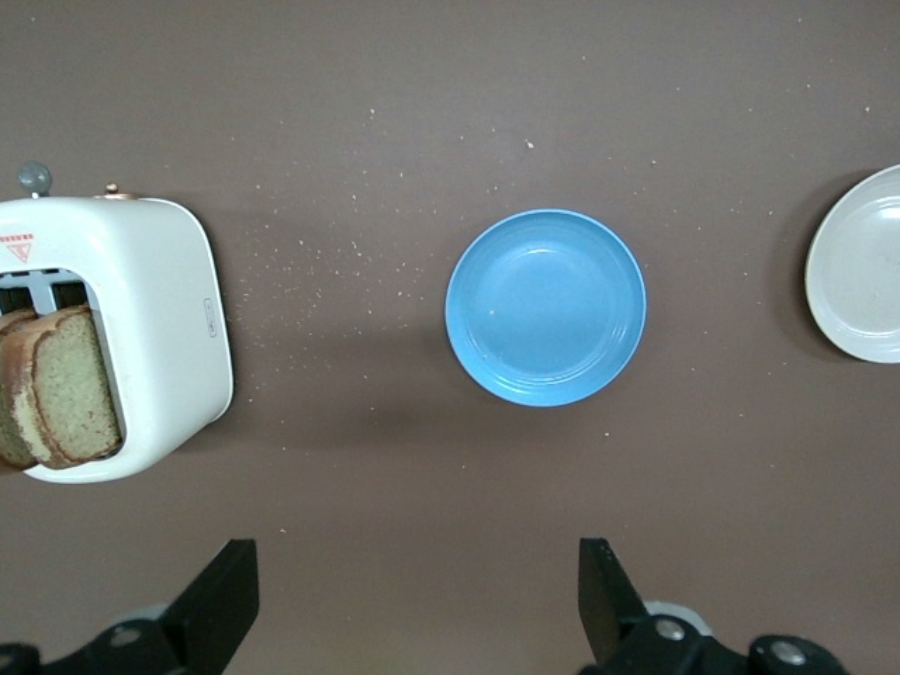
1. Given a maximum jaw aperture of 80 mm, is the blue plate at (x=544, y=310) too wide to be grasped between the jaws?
Yes.
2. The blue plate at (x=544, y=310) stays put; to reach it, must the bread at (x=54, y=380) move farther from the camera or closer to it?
Farther.
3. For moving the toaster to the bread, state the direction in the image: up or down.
Down.
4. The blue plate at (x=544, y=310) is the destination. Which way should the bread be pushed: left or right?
Right.
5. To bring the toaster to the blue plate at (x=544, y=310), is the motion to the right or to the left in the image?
Right.
